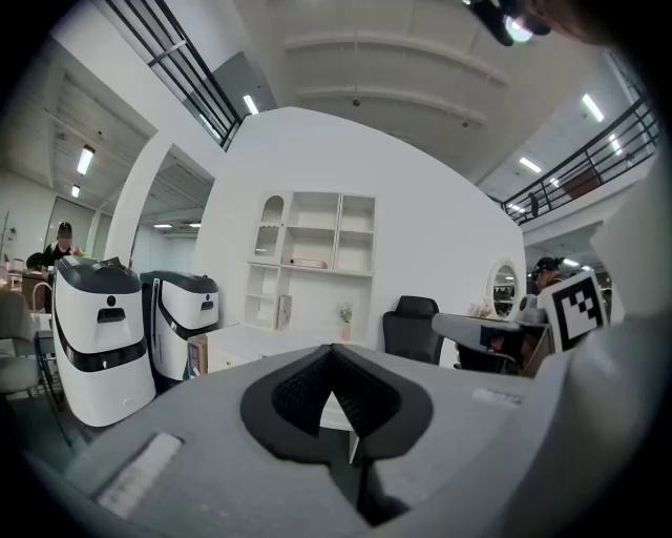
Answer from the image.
From where this photo was taken, how far away is the surface at (422, 220)? Use a full sentence.
From the lens, the surface at (422, 220) is about 1.40 m away.
Which is further into the scene, the surface at (427, 236) or the desk near (246, 343)? Use a full sentence.
Between the surface at (427, 236) and the desk near (246, 343), the greater distance from the camera belongs to the surface at (427, 236).
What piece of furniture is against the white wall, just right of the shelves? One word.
Chair
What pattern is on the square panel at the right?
It has a blocky black and white pattern, like a fiducial marker.
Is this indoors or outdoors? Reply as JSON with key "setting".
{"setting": "indoors"}
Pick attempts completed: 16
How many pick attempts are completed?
16 pick attempts are completed.
